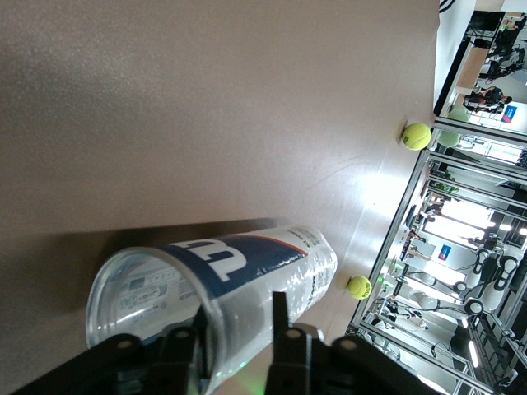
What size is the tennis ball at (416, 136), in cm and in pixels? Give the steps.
Actual size ≈ 6.8 cm
Opposite edges: (416, 123), (416, 150)
Apparent size = 150 - 123 = 27 px
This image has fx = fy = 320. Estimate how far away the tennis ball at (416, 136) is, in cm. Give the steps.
Depth = focal length × actual size / apparent size = 320 × 6.8 / 27 = 80.6 cm
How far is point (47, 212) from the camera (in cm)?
12.6
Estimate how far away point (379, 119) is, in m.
0.55
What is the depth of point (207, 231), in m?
0.23
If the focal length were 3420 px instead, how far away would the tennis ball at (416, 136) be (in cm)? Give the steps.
Depth = focal length × actual size / apparent size = 3420 × 6.8 / 27 = 861.3 cm
